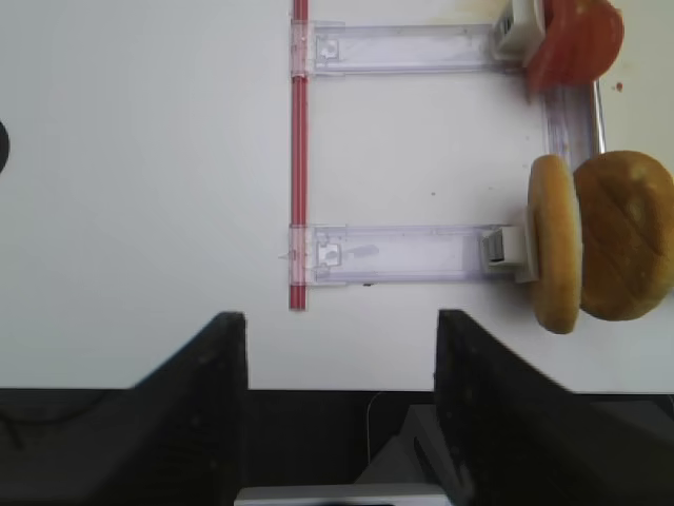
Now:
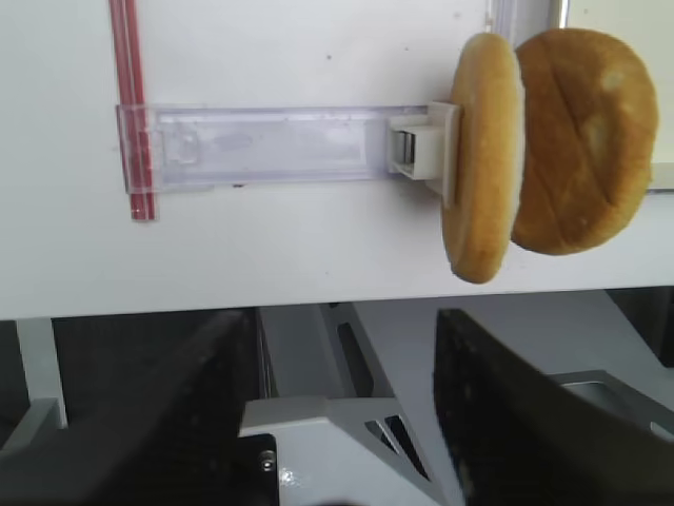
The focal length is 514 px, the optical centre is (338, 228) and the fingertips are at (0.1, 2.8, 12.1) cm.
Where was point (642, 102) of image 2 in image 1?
[662, 180]
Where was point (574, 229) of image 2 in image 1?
[638, 284]
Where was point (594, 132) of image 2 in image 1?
[634, 208]
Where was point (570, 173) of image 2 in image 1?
[625, 243]
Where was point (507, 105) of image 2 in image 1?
[564, 192]
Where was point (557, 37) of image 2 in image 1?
[597, 159]
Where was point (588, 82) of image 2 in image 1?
[622, 179]
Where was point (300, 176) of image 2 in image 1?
[415, 277]
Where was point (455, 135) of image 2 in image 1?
[532, 226]
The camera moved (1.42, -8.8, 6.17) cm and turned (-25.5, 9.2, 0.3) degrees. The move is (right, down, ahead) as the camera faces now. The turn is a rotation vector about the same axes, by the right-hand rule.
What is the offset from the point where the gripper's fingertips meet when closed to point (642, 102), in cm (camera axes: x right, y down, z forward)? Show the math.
Same point in image 1: (662, 180)
Lens distortion: small
Without the rotation = (662, 180) rotated by (25.5, -9.2, -0.3) degrees = (593, -64)
Disparity in y = -64 − 102 = -166 px
Pixels from centre = -64 − 228 = -292 px
Depth = (focal length × move down − pixels from centre × move ahead) ÷ disparity = (514 × (-8.8) − (-292) × 6.17) ÷ (-166) = (-4523.2 − (-1801.64)) ÷ (-166) = -2721.56 ÷ (-166) = 16.4 cm
Right of the camera = (x − centre x) × depth ÷ focal length = (642 − 338) × 16.4 ÷ 514 = 9.7 cm
Down from the camera = (y − centre y) × depth ÷ focal length = (102 − 228) × 16.4 ÷ 514 = -4.0 cm
From the fingertips = (right, down, depth) − fingertips = (9.7, -4.0, 16.4) − (0.1, 2.8, 12.1) = (9.6, -6.8, 4.3) cm
If I closed now, would that point be between the fingertips? no
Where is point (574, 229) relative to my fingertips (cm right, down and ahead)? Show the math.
Same point in image 1: (638, 284)
Lens distortion: small
Without the rotation = (638, 284) rotated by (25.5, -9.2, -0.3) degrees = (547, 51)
Disparity in y = 51 − 229 = -178 px
Pixels from centre = 51 − 228 = -177 px
Depth = (focal length × move down − pixels from centre × move ahead) ÷ disparity = (514 × (-8.8) − (-177) × 6.17) ÷ (-178) = (-4523.2 − (-1092.09)) ÷ (-178) = -3431.11 ÷ (-178) = 19.3 cm
Right of the camera = (x − centre x) × depth ÷ focal length = (574 − 338) × 19.3 ÷ 514 = 8.9 cm
Down from the camera = (y − centre y) × depth ÷ focal length = (229 − 228) × 19.3 ÷ 514 = 0.0 cm
From the fingertips = (right, down, depth) − fingertips = (8.9, 0.0, 19.3) − (0.1, 2.8, 12.1) = (8.8, -2.8, 7.2) cm
If I closed now, would that point be between the fingertips? no
